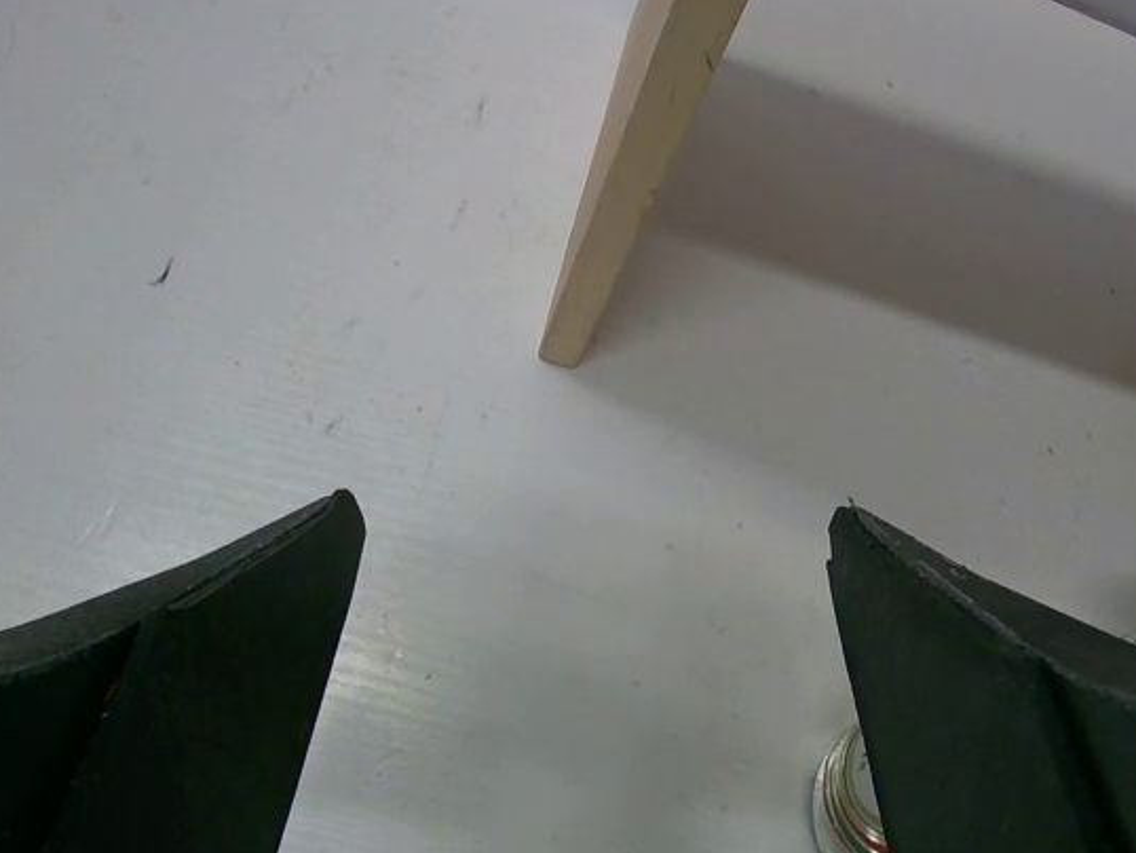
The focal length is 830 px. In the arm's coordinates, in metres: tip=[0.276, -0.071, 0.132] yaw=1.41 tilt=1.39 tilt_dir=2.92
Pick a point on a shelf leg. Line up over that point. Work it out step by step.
Shelf leg: pixel (649, 146)
Spot straight below the gripper: (484, 663)
Error right in the image ≈ 0.014 m
Error up in the image ≈ 0.108 m
Image right, in the arm's axes = (cos(yaw), sin(yaw)) = (cos(1.41), sin(1.41)) = (0.160, 0.987)
Image up, in the arm's axes = (-sin(yaw), cos(yaw)) = (-0.987, 0.160)
Move = error right × image right + error up × image up = 0.014 × (0.160, 0.987) + 0.108 × (-0.987, 0.160) = (-0.104, 0.031) m
New position = tip + move = (0.276, -0.071) + (-0.104, 0.031) = (0.172, -0.040) m
Distance to move = √((-0.104)² + 0.031²) = 0.109 m
Lined up to begin with (within 0.02 m)? 0.109 ≥ 0.02, so no
